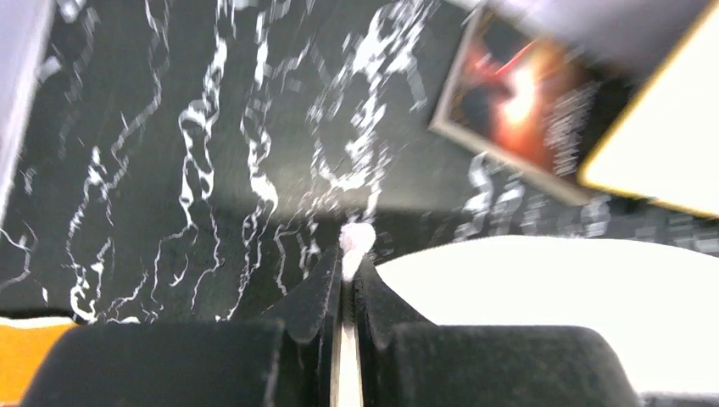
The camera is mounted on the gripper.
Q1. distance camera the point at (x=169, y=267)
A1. About 30.0 cm from the camera.

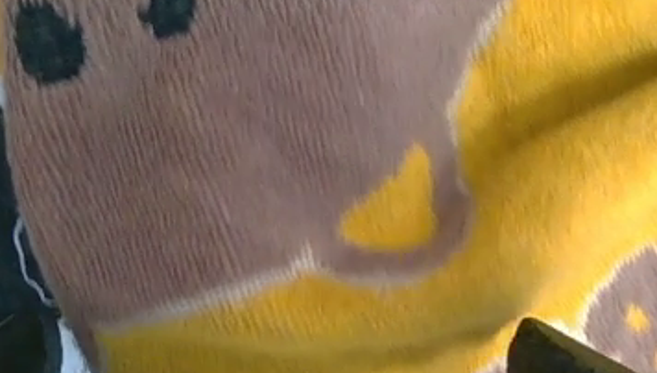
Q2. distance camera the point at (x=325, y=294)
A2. About 14.5 cm from the camera.

